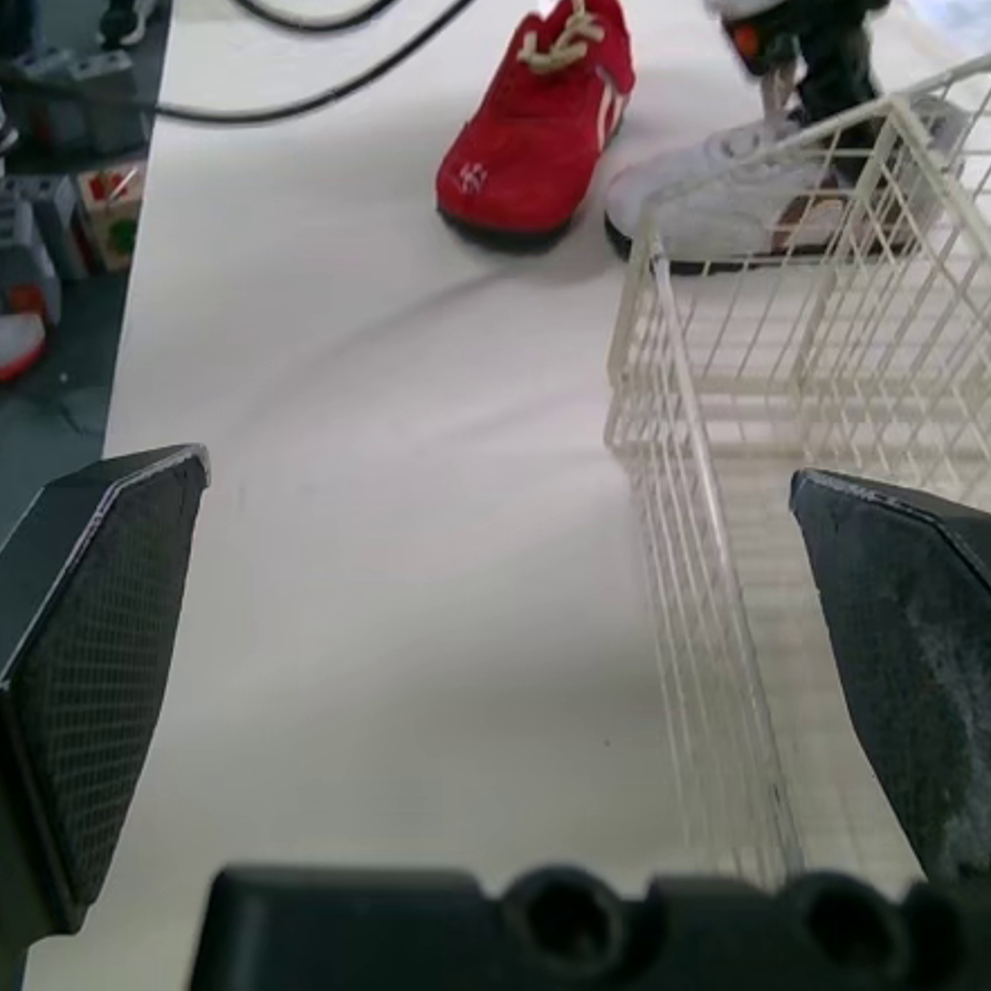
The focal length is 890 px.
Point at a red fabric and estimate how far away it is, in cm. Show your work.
Pixel: (515, 176)
Endpoints: (493, 84), (601, 145)
Apparent size = √((601 − 493)² + (145 − 84)²) = 124 px
Real size ≈ 5.8 cm
Distance from the camera = focal length × real size ÷ apparent size = 890 × 5.8 ÷ 124 = 41.6 cm
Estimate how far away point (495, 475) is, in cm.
32.1
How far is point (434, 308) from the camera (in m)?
0.38
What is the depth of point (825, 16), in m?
0.33
